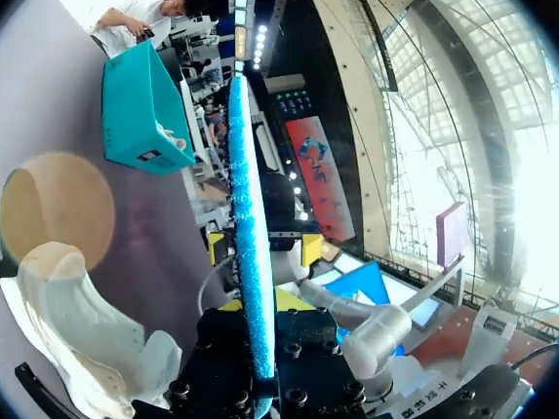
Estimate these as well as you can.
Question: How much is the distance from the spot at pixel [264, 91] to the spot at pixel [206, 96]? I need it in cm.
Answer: Roughly 203.2 centimetres.

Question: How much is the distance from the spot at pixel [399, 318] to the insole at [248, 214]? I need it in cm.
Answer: Roughly 52.3 centimetres.

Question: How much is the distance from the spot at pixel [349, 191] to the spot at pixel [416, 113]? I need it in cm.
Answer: Roughly 340.9 centimetres.

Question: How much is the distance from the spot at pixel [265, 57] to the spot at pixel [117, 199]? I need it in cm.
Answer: Roughly 735.6 centimetres.

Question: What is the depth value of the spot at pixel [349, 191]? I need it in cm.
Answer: Roughly 664.5 centimetres.

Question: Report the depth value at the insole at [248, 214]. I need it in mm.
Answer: Looks like 45 millimetres.

